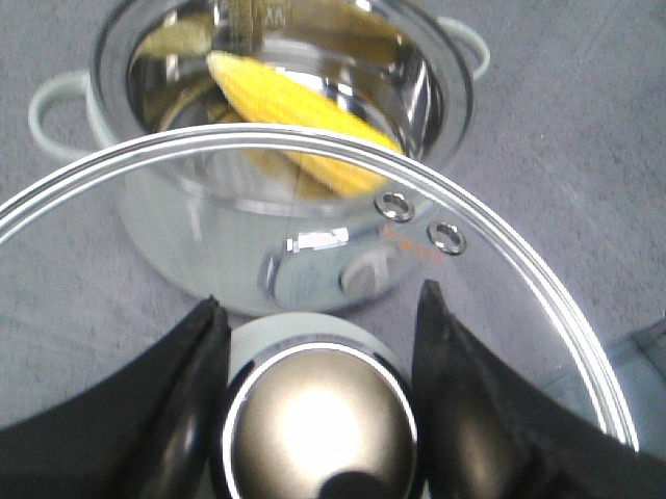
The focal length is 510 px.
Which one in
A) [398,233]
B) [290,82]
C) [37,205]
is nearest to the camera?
[37,205]

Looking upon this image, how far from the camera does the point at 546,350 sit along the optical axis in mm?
378

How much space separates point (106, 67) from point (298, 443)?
10.86 inches

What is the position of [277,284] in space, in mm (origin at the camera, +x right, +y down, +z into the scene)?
(-33, 34, 298)

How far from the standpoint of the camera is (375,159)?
0.189 meters

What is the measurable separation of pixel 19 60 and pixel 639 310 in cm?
59.2

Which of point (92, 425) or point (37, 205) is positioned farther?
point (37, 205)

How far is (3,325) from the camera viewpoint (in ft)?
1.115

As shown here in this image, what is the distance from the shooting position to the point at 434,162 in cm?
29.6

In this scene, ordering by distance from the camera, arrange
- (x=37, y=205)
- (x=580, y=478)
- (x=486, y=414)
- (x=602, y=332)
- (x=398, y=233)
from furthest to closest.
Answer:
(x=602, y=332)
(x=398, y=233)
(x=37, y=205)
(x=486, y=414)
(x=580, y=478)

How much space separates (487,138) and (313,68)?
0.642 ft

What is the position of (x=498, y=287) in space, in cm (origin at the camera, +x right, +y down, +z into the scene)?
(12.9, 4.8, 39.9)

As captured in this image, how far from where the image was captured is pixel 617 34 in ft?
2.168

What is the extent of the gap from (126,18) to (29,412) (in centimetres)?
25.2

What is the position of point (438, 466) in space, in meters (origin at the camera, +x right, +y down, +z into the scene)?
(0.020, 0.046, 0.098)

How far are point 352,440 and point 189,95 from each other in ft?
1.196

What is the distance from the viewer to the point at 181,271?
1.061 feet

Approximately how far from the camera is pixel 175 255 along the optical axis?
31.3 cm

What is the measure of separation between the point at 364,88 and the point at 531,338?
235mm

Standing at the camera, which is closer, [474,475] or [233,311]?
[474,475]

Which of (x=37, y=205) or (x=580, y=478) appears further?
(x=37, y=205)

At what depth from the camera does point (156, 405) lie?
0.245 ft

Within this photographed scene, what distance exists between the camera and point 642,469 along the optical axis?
0.211 feet
